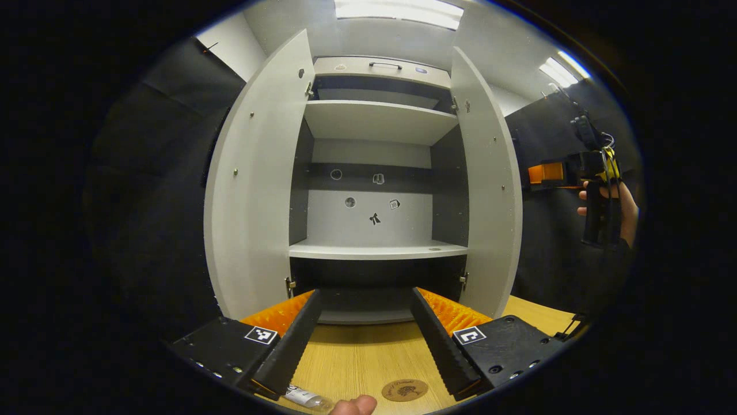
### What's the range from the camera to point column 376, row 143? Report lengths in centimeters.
68.2 centimeters.

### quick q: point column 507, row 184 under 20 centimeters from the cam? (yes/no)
No.

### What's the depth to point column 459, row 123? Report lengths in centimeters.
48.6 centimeters.

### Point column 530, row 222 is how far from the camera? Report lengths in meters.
0.829 meters.

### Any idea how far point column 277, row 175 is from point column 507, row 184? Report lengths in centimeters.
45.2 centimeters.

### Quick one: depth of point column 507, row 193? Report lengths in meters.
0.307 meters.

